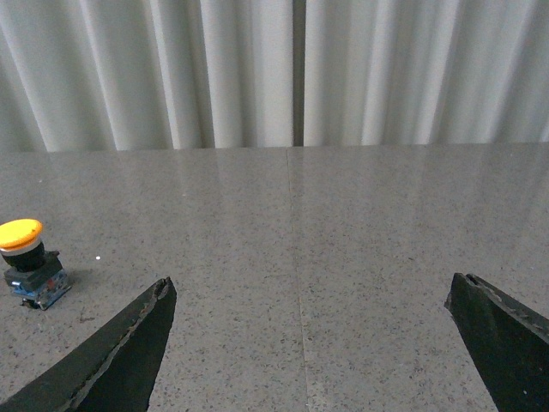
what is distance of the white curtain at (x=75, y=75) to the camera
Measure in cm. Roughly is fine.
64 cm
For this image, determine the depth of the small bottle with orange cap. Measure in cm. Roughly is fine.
29 cm
